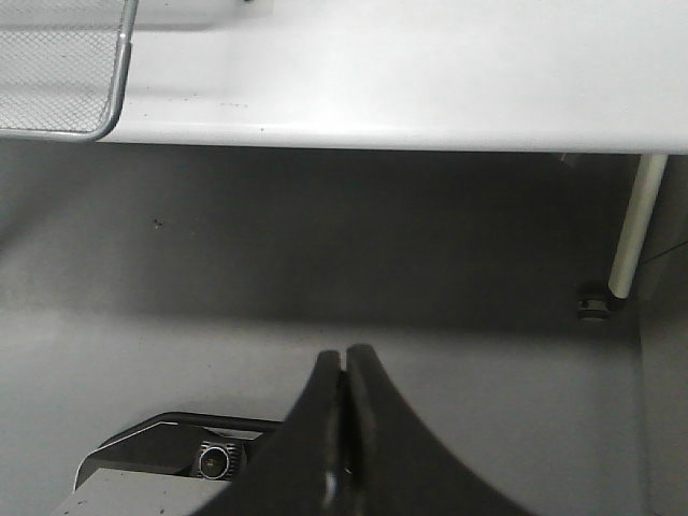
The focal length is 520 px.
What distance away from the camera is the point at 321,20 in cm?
40.2

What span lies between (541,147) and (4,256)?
1015 millimetres

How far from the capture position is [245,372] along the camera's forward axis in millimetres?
951

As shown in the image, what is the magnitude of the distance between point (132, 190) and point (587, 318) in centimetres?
86.2

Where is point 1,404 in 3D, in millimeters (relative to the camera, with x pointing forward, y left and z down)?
(957, 625, 285)

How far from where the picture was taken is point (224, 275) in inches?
38.48

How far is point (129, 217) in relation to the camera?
1.001 metres

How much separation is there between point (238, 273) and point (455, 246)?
0.403 m

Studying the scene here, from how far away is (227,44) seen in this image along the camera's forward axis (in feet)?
1.321

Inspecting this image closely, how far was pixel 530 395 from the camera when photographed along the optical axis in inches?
35.73

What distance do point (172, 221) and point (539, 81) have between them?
0.781 m

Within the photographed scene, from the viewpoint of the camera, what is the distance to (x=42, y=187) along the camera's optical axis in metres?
1.018

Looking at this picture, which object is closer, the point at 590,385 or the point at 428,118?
the point at 428,118

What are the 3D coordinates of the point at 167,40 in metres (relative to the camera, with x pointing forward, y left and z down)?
(0.408, 0.139, -0.159)

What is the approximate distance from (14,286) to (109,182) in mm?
261

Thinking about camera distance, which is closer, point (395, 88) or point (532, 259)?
point (395, 88)

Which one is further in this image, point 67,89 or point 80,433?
point 80,433

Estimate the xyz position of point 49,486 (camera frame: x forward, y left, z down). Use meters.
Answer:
(0.929, 0.523, 0.420)

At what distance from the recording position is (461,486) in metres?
0.065

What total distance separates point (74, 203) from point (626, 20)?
0.960 m

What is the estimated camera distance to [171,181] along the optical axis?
1.006 meters
